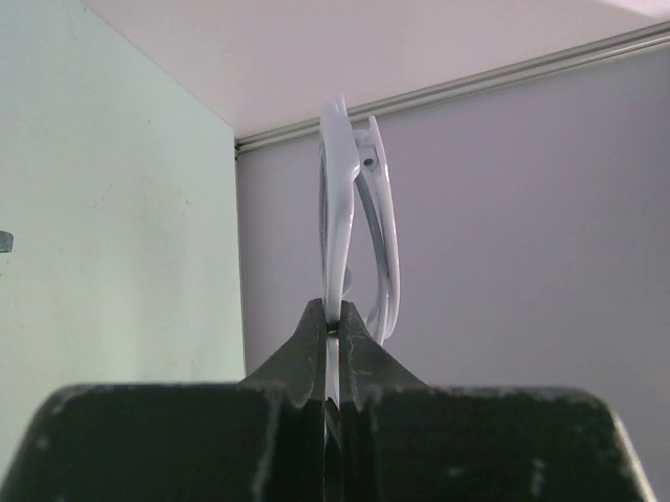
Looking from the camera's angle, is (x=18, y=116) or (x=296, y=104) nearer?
(x=18, y=116)

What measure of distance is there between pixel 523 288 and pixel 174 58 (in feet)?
2.528

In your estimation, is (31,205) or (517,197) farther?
(517,197)

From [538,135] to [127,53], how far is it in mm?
773

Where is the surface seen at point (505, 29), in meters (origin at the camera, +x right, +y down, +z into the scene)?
(0.307, -0.414, 0.746)

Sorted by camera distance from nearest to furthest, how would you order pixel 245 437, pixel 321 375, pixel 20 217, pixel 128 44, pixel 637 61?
1. pixel 245 437
2. pixel 321 375
3. pixel 20 217
4. pixel 128 44
5. pixel 637 61

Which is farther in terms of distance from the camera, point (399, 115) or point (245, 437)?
point (399, 115)

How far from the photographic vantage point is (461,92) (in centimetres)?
87.7

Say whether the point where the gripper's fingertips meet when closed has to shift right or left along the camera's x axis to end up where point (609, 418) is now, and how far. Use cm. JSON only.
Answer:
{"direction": "right", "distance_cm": 2.4}

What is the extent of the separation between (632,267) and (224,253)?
0.775 metres

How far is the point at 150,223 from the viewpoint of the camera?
653 mm

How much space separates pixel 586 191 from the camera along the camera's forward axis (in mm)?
774

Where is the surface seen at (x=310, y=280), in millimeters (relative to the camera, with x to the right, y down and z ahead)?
(-63, 59, 917)

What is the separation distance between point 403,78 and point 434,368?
23.55 inches

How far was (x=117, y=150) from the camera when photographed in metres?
0.613

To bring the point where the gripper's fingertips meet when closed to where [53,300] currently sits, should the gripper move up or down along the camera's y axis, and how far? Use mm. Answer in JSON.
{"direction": "down", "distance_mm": 37}

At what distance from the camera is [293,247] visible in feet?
3.100

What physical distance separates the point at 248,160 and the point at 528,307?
0.722 m

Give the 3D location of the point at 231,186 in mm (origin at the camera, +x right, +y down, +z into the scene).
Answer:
(-241, -152, 920)

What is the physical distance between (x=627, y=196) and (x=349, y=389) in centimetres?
87.5

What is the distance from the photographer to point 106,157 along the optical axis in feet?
1.930

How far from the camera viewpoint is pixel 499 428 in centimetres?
3.2

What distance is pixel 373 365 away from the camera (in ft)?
0.286

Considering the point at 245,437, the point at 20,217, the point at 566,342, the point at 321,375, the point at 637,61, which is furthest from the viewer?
the point at 637,61

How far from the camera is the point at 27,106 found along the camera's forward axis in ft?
1.600

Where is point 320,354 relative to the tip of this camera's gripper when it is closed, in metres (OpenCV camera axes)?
(-0.002, 0.006, -0.054)

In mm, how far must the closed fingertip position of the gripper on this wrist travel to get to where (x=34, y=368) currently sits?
459
